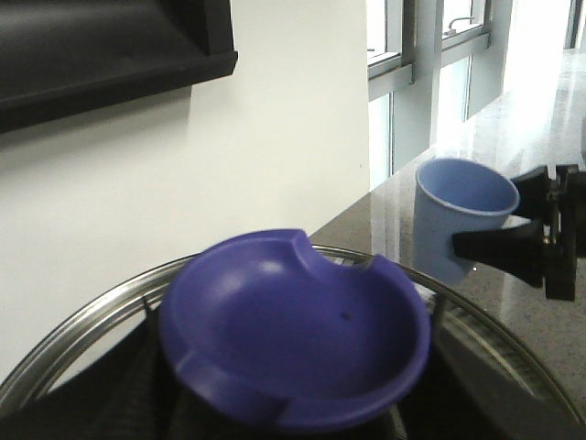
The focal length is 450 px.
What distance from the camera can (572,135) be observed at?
3.505 ft

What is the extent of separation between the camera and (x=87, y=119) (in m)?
0.42

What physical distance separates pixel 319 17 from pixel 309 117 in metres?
0.14

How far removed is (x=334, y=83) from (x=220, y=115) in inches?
9.75

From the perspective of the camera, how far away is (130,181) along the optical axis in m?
0.47

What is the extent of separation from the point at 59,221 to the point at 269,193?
29.5 cm

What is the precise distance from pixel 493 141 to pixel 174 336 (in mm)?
1122

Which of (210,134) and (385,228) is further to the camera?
(385,228)

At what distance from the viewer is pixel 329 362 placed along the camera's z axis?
3.42 inches

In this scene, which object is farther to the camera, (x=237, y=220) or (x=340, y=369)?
(x=237, y=220)

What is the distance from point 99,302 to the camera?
6.62 inches

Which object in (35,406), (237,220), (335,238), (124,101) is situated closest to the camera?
(35,406)

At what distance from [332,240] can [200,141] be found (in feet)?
0.96

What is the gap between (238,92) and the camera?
0.56 m

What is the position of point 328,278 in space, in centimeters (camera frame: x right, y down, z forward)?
(0.8, 1.7, 10.3)

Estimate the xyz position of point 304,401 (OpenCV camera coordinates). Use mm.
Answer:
(2, 31, 72)

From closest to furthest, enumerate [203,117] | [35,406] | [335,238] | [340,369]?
1. [35,406]
2. [340,369]
3. [203,117]
4. [335,238]

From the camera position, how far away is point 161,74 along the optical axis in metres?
0.40

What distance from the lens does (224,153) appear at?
0.56 metres

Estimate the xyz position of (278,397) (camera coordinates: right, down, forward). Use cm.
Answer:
(-0.2, 3.1, 7.3)

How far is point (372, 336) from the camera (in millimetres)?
90

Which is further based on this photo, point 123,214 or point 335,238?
point 335,238

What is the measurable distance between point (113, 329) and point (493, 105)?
1.39 meters
